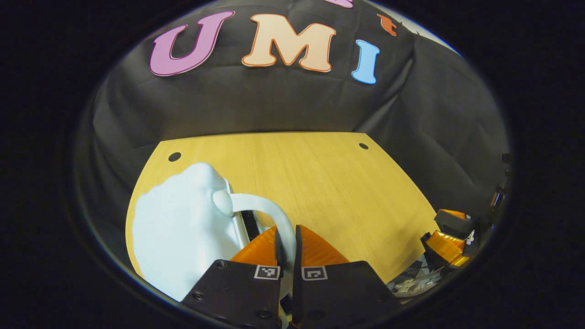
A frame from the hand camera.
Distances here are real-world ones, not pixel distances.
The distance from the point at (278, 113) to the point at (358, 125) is 0.49 metres.
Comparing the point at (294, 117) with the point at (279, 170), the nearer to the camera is the point at (279, 170).
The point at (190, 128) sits 0.47 metres from the camera.
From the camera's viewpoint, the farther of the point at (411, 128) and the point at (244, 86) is the point at (411, 128).
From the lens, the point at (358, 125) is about 0.76 metres away.
